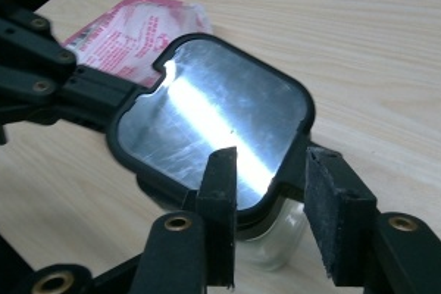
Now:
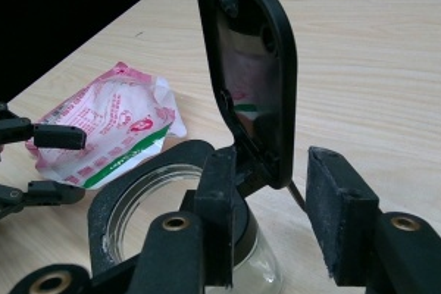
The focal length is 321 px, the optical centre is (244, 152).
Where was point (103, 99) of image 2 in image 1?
[136, 22]
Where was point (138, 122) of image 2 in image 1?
hidden
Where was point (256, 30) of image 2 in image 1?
moved
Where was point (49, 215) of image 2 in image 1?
[86, 135]
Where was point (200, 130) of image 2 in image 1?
hidden
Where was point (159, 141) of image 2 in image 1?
hidden
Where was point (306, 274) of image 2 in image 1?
hidden
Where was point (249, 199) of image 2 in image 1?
hidden
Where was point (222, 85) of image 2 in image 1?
moved
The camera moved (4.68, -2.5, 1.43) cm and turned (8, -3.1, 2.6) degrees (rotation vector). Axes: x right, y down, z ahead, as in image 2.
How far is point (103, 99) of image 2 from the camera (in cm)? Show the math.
In image 1: (136, 22)
Lens distortion: small
With the camera's turn undone = (136, 22) rotated by (-8, 3.1, -2.6) degrees = (155, 78)
Shift in x = 155 - 103 = 52 px
Pixels from centre = 155 - 244 = -89 px
Depth = (focal length * move right - pixels from centre * move ahead) / shift = (321 * 4.68 - (-89) * 1.43) / 52 = (1502.28 - (-127.27)) / 52 = 1629.55 / 52 = 31.3 cm
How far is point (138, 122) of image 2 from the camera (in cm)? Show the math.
In image 1: hidden, so can't triangulate
Depth by eye ~ 28.1 cm
